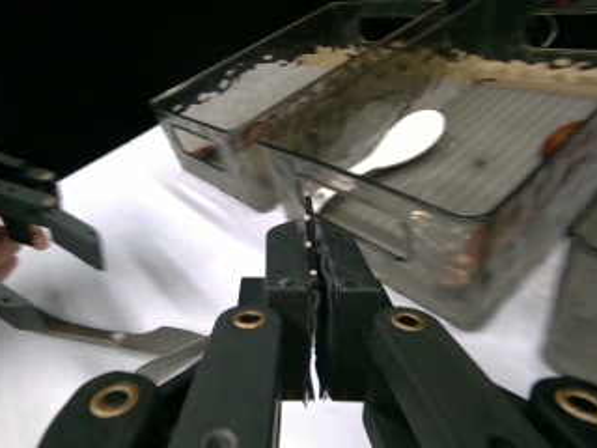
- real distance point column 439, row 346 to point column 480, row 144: 0.300 m
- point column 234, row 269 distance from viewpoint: 0.289 m
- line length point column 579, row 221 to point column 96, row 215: 0.399 m
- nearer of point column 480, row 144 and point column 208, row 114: point column 480, row 144
